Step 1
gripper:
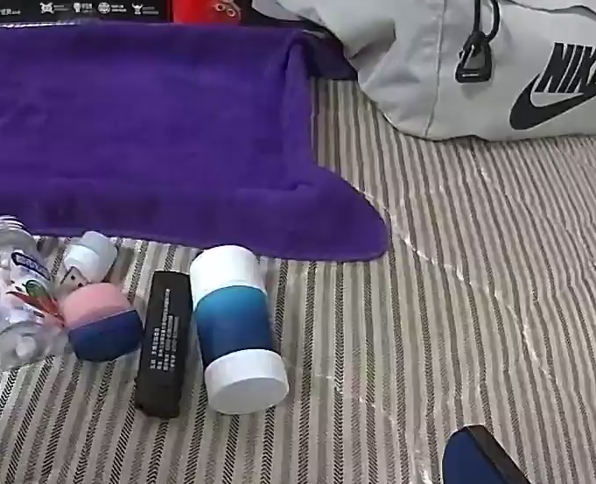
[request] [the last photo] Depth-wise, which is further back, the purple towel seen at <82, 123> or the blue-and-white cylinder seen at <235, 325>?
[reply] purple towel
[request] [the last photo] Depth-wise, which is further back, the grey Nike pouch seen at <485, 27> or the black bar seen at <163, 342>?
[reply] grey Nike pouch
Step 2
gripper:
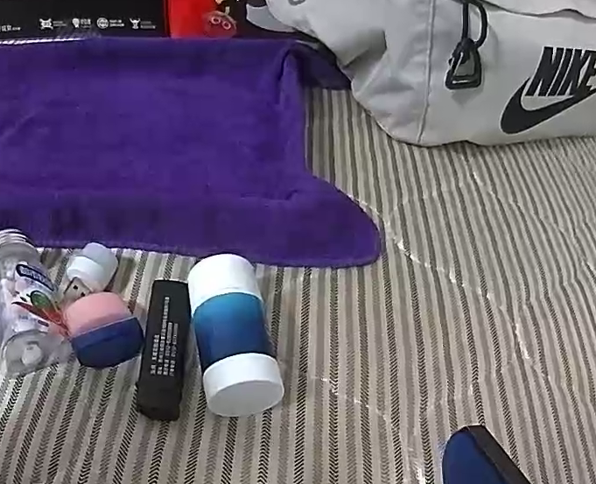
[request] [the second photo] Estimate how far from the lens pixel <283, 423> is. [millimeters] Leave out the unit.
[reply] 245
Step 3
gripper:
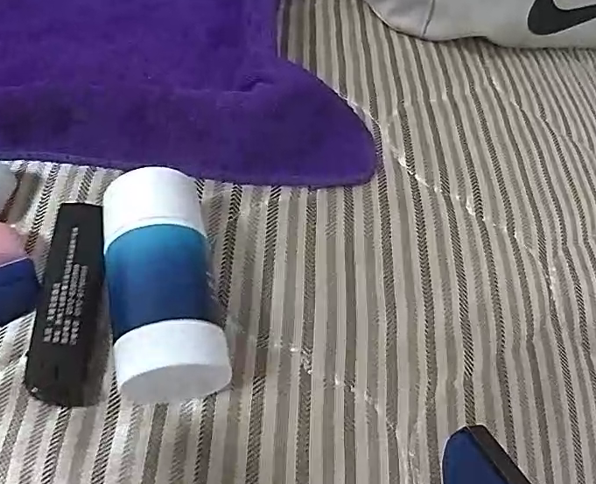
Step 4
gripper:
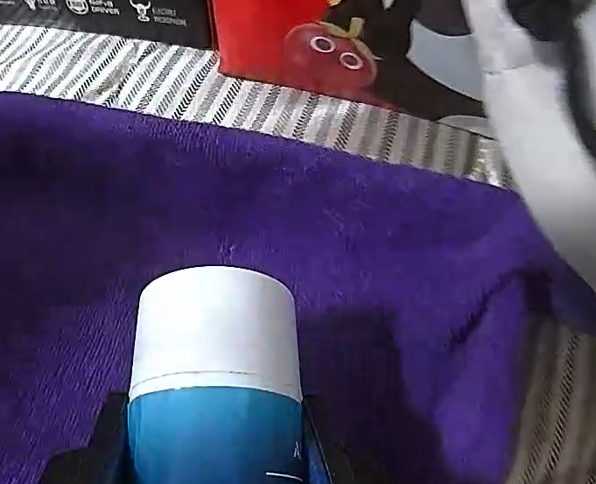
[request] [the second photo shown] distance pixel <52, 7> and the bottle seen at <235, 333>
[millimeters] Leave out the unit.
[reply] 425
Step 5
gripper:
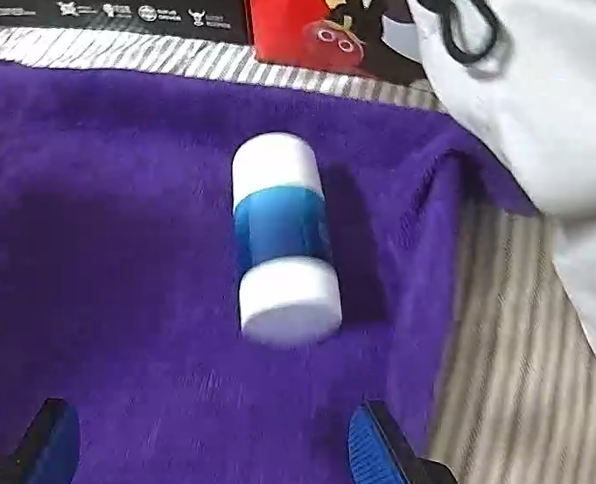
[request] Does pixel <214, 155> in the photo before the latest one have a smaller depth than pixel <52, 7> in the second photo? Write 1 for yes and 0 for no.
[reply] 1
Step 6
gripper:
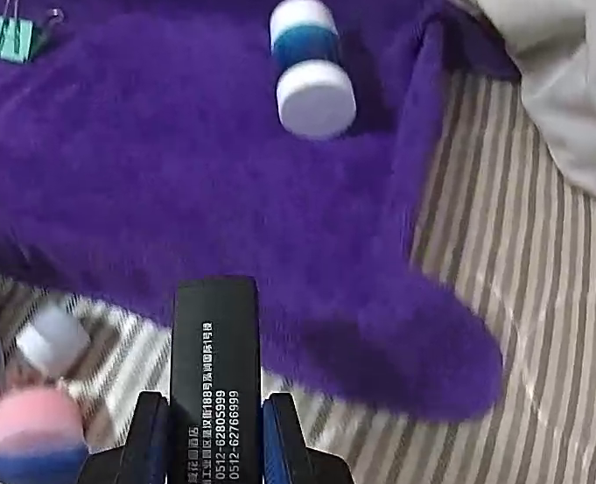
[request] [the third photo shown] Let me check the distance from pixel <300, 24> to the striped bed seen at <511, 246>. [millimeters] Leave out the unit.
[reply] 175
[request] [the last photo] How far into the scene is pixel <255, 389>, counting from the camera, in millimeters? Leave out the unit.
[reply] 115
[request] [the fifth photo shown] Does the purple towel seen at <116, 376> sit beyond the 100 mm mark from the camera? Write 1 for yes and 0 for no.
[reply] 1
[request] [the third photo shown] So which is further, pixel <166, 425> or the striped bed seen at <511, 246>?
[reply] striped bed seen at <511, 246>
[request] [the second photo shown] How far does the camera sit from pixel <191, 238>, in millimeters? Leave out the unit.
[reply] 301
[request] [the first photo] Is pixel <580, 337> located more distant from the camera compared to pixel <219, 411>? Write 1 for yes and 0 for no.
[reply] 1
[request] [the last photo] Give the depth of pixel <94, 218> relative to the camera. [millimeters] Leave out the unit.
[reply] 228
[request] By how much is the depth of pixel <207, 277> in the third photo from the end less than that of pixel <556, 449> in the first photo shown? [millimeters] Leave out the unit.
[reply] 139
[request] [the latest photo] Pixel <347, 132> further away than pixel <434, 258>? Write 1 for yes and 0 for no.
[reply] 1
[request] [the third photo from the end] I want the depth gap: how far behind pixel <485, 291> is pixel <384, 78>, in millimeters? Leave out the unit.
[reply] 52
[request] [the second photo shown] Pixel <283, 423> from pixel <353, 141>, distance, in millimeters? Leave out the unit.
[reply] 236
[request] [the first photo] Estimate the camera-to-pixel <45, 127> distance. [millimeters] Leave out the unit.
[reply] 353
